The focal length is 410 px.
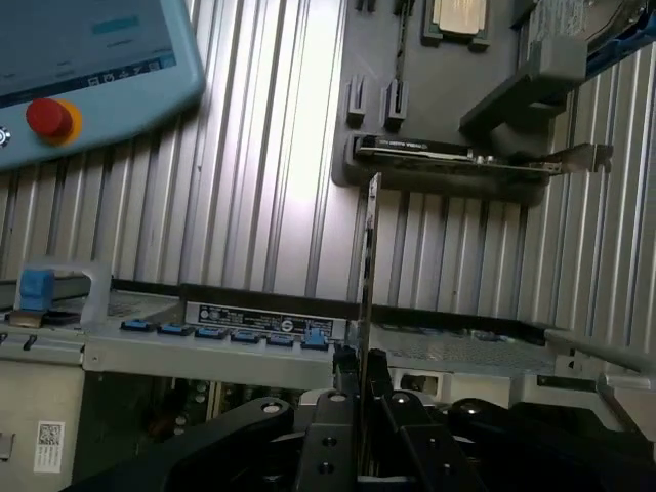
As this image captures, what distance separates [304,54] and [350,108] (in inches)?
3.11

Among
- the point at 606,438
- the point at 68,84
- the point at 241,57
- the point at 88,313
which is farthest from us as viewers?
the point at 241,57

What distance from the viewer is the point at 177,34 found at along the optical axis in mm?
335

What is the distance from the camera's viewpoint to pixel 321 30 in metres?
0.383

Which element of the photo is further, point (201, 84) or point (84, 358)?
point (201, 84)

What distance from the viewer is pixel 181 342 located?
209 millimetres

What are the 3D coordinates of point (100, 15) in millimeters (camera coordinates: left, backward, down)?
(190, -335, -197)

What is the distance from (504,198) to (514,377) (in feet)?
0.713

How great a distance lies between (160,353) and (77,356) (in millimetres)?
41

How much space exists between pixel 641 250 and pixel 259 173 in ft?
1.252

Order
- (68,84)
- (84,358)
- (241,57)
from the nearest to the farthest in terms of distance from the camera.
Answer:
1. (84,358)
2. (68,84)
3. (241,57)

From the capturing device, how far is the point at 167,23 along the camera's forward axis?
335 mm

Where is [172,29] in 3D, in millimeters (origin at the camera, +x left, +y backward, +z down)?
(129, -335, -186)

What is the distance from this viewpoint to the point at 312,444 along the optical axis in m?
0.085

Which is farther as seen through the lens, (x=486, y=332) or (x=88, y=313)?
(x=486, y=332)

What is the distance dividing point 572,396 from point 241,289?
0.265 metres

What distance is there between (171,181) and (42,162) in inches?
4.60

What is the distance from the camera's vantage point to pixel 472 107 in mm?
384

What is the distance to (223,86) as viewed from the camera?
14.75 inches

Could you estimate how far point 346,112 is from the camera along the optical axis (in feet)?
1.225

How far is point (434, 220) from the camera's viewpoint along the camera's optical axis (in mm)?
386

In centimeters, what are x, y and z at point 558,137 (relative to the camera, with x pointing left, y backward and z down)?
(-22.9, -39.6, -11.2)
